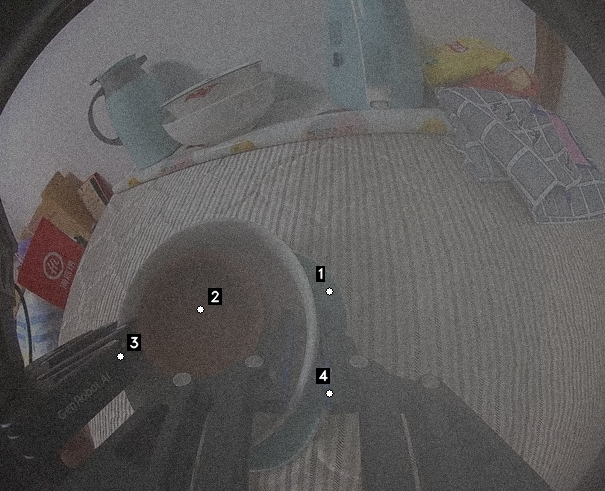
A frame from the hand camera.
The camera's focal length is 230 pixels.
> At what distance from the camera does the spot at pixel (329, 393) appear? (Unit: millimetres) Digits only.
67
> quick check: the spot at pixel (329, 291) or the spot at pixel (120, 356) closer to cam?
spot at pixel (120, 356)
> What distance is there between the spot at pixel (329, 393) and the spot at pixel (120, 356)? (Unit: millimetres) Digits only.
84
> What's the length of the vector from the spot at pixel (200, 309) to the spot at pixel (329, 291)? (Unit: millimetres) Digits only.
71
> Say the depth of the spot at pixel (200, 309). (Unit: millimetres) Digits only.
115
